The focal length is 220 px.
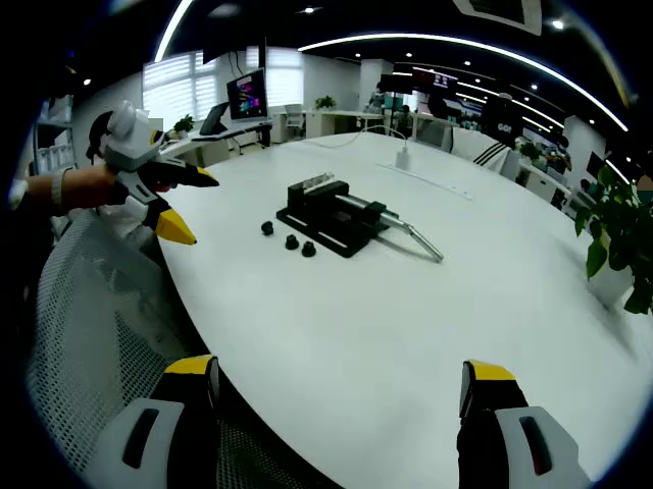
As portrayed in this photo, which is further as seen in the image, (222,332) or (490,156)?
(490,156)

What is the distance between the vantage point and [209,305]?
19.8 centimetres

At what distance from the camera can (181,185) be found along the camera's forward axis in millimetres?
474

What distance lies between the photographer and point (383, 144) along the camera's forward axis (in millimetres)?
850

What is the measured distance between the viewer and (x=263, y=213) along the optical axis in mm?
339

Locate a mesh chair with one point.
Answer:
(93,307)

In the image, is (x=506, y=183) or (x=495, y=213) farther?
(x=506, y=183)

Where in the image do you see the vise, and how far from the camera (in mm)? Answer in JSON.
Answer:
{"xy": [332, 216], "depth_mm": 285}

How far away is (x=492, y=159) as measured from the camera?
0.804m

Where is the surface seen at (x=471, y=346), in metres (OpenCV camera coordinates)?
(0.133, 0.084, 0.170)

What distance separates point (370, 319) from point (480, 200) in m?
0.471

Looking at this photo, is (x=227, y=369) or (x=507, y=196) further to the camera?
(x=507, y=196)

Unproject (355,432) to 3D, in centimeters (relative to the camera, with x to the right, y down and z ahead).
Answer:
(1.4, 12.4, 12.0)

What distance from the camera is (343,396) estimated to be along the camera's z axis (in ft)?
0.465

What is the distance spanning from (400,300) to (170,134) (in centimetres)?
352.1

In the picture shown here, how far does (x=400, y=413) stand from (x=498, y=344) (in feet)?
0.425

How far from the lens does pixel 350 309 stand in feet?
0.674

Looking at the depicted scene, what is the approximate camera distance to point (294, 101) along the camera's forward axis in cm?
405.0

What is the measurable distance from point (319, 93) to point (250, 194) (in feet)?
18.513
